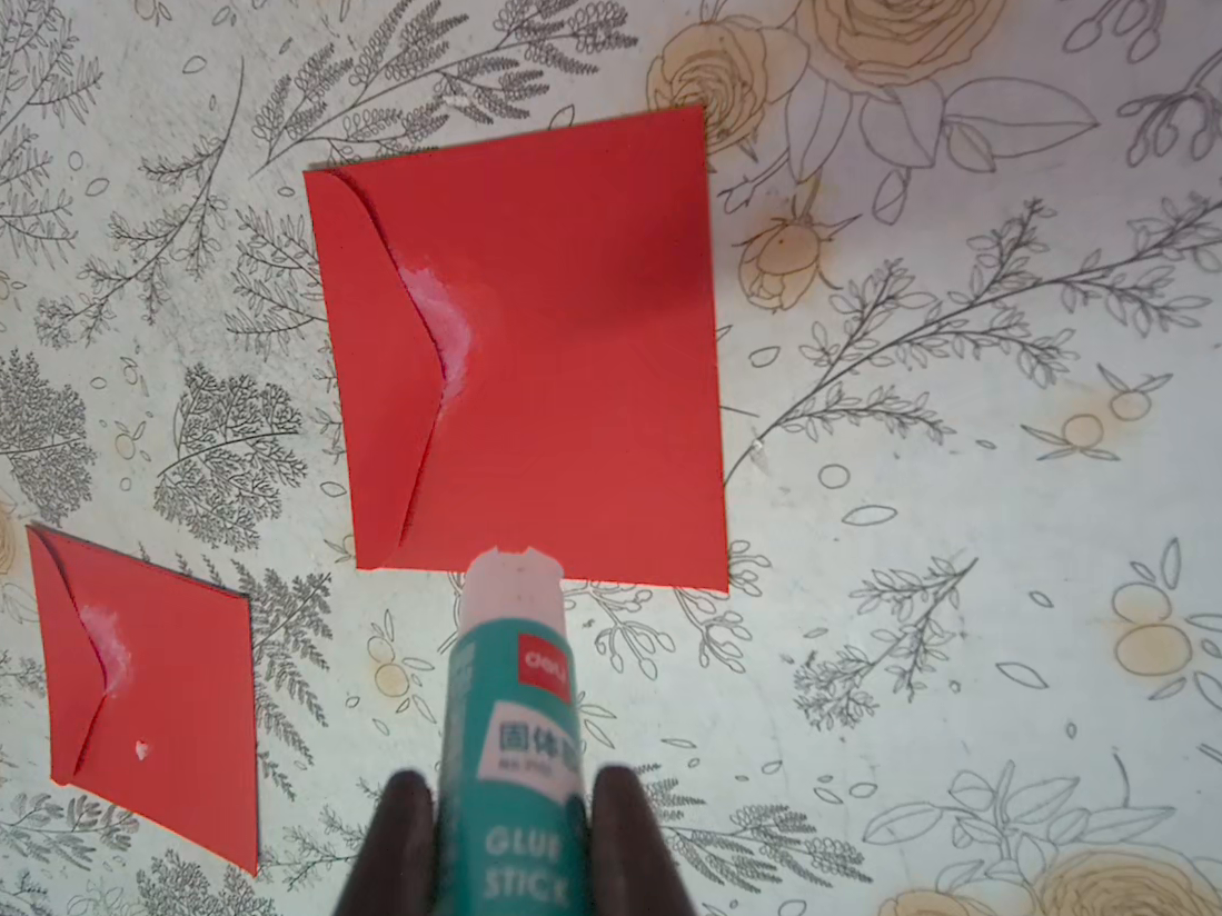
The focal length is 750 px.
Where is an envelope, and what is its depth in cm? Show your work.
Location: (516, 260)
Edge pixels: (338, 375), (715, 348)
Size in the image = √((715 - 338)² + (375 - 348)²) = 378 px
Physical size ≈ 10.4 cm
Depth = focal length · physical size / size in the image = 750 · 10.4 / 378 = 20.6 cm
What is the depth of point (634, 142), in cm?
17.2
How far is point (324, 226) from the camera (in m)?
0.20
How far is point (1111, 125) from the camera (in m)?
0.14
